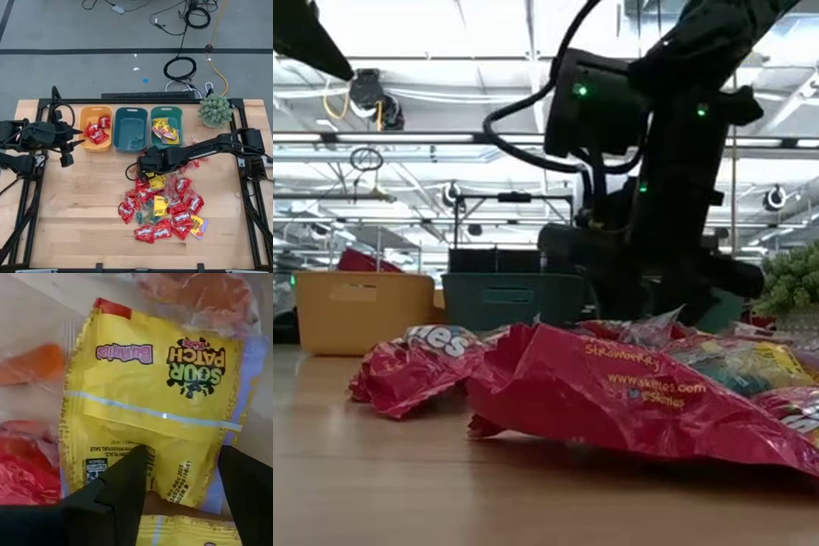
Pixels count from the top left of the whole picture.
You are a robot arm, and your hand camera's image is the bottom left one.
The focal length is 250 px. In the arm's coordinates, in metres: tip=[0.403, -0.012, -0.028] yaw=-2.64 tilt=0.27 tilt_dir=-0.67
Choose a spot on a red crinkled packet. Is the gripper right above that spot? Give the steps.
Red crinkled packet: pixel (1, 474)
Spot straight below the gripper: (184, 452)
Offset right in the picture ~ -0.071 m
Offset up in the picture ~ -0.004 m
Picture right, in the arm's axes = (cos(yaw), sin(yaw)) = (cos(-2.64), sin(-2.64)) = (-0.877, -0.481)
Picture up, in the arm's axes = (-sin(yaw), cos(yaw)) = (0.481, -0.877)
Move = offset right * picture right + offset up * picture up = -0.071 * (-0.877, -0.481) + (-0.004) * (0.481, -0.877) = (0.060, 0.038) m
New position = tip + move = (0.403, -0.012) + (0.060, 0.038) = (0.463, 0.026) m
Distance to move = sqrt(0.060**2 + 0.038**2) = 0.071 m
Lined up (within 0.02 m)? 0.071 >= 0.02, so no
